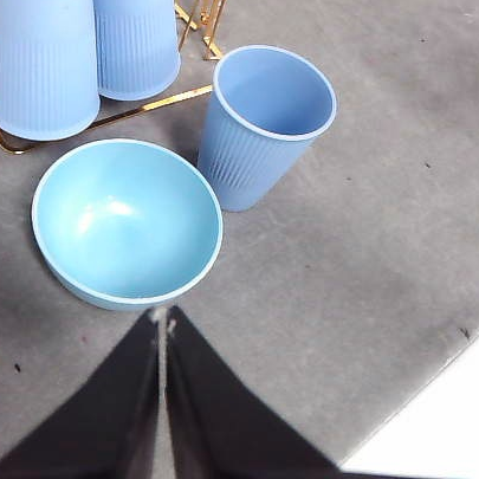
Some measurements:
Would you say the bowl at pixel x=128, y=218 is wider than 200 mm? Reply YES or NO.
NO.
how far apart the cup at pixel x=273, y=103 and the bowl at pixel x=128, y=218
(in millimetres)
136 mm.
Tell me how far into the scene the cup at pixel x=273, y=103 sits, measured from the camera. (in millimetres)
396 mm.
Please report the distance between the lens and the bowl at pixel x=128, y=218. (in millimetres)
388 mm.
